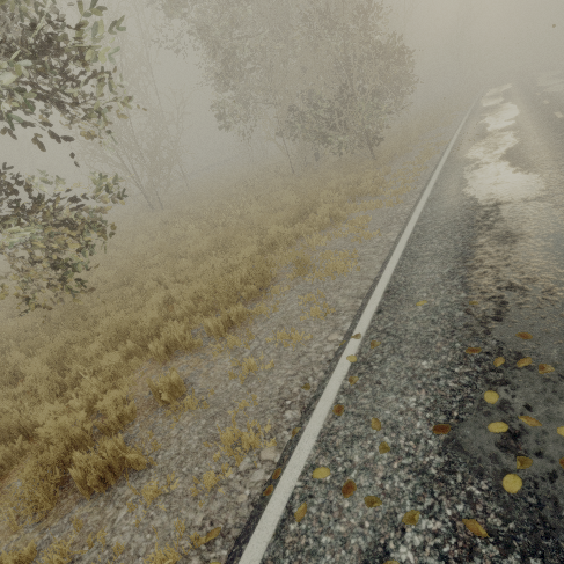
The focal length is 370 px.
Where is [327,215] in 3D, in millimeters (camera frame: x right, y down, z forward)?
(1285, -1921, 10709)

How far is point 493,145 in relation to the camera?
12766 millimetres

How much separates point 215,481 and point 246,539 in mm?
767

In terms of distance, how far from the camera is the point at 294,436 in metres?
3.82

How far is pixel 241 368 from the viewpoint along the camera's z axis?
5284mm

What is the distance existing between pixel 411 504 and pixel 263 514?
45.8 inches

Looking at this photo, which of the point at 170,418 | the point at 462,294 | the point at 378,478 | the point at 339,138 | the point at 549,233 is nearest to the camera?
the point at 378,478

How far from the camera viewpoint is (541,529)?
2411 mm

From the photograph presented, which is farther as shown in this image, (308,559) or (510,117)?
(510,117)

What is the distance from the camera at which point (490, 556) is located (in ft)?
7.75

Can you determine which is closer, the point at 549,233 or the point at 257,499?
the point at 257,499

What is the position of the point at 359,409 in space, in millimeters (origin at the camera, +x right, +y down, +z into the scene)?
(763, 1261, 3771)

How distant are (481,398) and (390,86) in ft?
69.1

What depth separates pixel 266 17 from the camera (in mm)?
17428

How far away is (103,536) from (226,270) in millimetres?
6199

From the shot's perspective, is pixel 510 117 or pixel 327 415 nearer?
pixel 327 415

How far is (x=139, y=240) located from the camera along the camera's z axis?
15.2 meters

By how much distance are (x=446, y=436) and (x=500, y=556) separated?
3.05 feet

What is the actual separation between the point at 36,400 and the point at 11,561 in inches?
118

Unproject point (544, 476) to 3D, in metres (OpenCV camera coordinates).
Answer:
(1.81, 1.34, 2.68)

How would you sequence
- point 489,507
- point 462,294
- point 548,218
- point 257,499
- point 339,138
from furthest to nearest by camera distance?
1. point 339,138
2. point 548,218
3. point 462,294
4. point 257,499
5. point 489,507

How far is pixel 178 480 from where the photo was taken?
3.81 m
